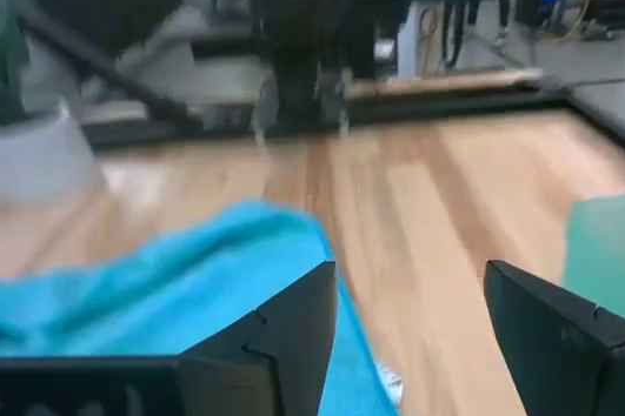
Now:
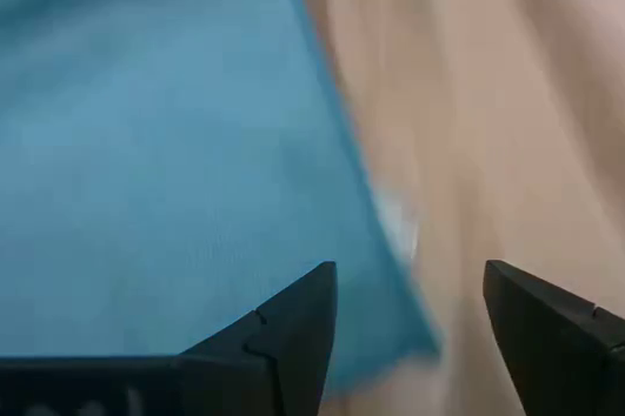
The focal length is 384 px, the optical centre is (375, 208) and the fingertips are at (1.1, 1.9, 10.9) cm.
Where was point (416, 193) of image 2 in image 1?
[402, 368]
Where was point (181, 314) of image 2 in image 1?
out of view
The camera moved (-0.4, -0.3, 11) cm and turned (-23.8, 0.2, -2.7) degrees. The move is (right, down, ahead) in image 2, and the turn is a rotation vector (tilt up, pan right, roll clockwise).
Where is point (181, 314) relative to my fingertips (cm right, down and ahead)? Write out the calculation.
Same point in image 1: out of view, so can't triangulate
Estimated depth ≈ 10.8 cm
Right of the camera = (x - centre x) · depth / focal length = (181 - 375) · 10.8 / 384 = -5.5 cm
Down from the camera = (y - centre y) · depth / focal length = (314 - 208) · 10.8 / 384 = 3.0 cm
From the fingertips = (right, down, depth) - fingertips = (-5.5, 3.0, 10.8) - (1.1, 1.9, 10.9) = (-6.6, 1.1, -0.1) cm
Between the fingers? no
